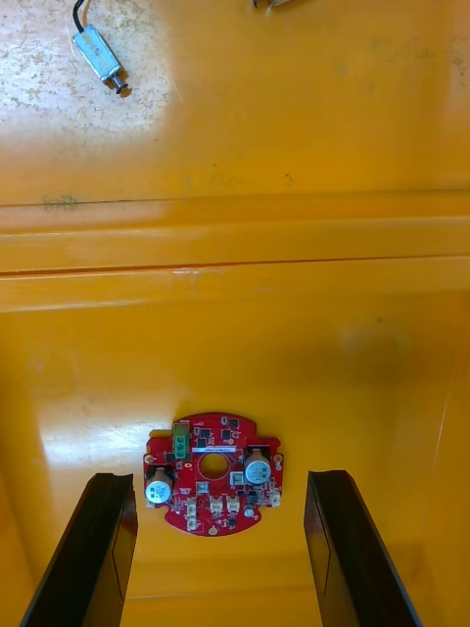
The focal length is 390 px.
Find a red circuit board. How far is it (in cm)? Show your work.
Location: (193, 502)
Edges: (144, 474), (282, 474)
Span in pixels = 282 - 144 = 138 px
Real span ≈ 9.1 cm
Depth = focal length · real span / span in pixels = 390 · 9.1 / 138 = 25.7 cm
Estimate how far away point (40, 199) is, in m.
0.20
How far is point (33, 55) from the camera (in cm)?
17.6
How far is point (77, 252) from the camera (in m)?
0.14
